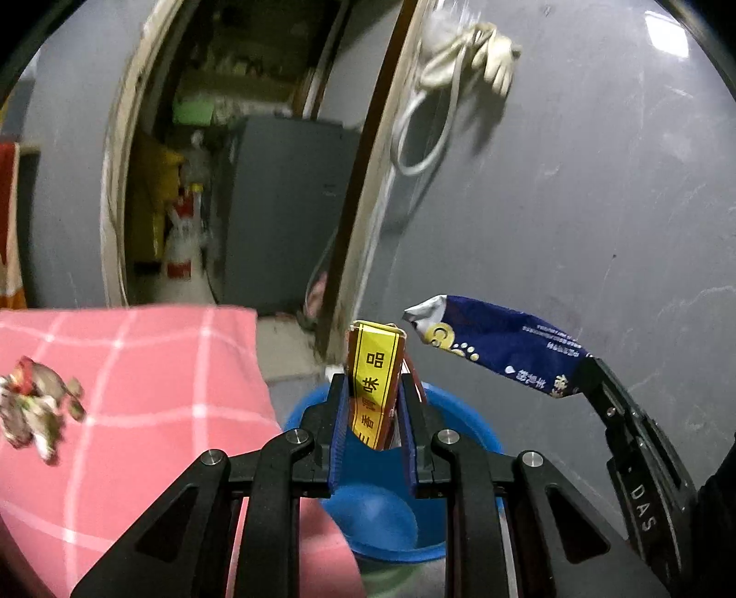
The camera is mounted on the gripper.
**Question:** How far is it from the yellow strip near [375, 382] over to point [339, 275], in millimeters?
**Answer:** 829 mm

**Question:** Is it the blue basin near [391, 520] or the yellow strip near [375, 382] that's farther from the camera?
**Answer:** the blue basin

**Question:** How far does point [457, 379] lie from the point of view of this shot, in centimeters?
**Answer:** 73.7 cm

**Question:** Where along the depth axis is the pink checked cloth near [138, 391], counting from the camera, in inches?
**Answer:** 6.6 in

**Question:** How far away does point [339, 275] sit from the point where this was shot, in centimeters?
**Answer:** 92.3 cm

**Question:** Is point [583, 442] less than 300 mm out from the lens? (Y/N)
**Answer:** N

